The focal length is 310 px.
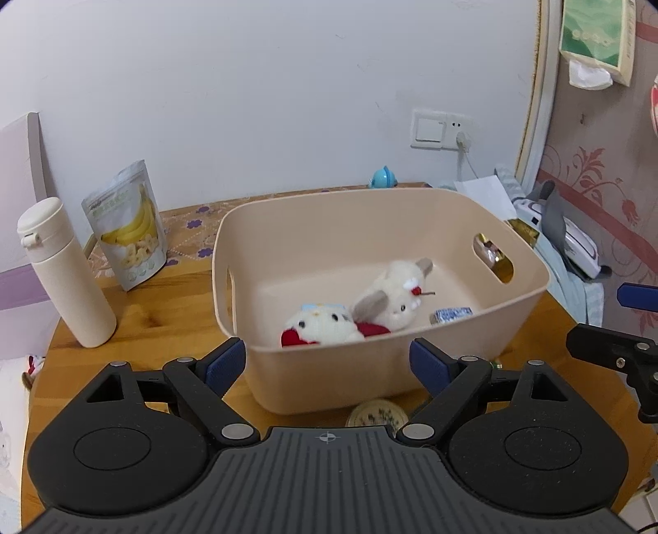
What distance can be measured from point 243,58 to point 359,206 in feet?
1.18

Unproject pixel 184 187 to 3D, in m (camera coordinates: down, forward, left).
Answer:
(-0.162, 0.549, 0.286)

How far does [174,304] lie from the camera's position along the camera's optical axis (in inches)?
14.10

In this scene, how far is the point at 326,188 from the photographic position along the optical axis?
0.64 meters

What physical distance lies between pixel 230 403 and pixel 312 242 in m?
0.21

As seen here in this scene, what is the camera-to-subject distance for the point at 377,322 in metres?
0.31

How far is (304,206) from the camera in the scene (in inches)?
13.33

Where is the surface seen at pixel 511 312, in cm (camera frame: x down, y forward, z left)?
(3.5, 21.5, -14.9)

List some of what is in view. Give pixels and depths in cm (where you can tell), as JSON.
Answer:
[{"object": "beige plastic bin", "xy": [473, 341], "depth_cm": 22.5}, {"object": "small blue-white packet", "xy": [450, 315]}, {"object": "round tin", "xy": [376, 413], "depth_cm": 23.7}, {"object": "banana-chip pouch", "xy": [128, 224], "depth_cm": 34.9}, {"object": "blue toy", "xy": [383, 178], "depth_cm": 55.9}, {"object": "white rabbit plush", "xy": [395, 296], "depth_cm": 30.5}]

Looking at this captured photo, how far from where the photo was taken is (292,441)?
0.190ft

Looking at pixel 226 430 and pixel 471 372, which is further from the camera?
pixel 471 372

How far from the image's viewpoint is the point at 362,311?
0.993 feet

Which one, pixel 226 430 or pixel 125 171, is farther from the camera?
pixel 125 171

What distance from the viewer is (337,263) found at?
39.4cm

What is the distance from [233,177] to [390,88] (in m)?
0.37

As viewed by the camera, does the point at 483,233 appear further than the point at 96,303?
Yes

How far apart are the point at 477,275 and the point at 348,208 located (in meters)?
0.18

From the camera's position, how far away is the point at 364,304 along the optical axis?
12.09 inches
